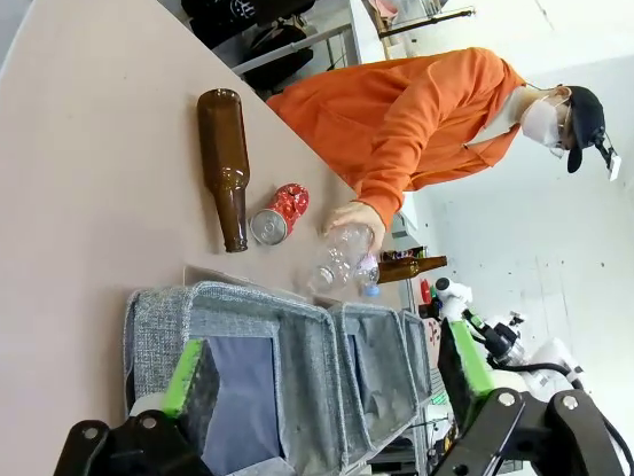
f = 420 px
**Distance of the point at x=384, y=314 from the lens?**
roughly 31.4 inches

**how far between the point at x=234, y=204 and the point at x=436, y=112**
roughly 23.8 inches

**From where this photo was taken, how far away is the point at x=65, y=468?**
roughly 2.9 inches

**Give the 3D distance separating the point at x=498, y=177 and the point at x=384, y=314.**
roughly 127.8 inches

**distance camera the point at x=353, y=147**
roughly 41.0 inches

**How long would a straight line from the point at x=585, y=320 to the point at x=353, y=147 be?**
roughly 118.2 inches

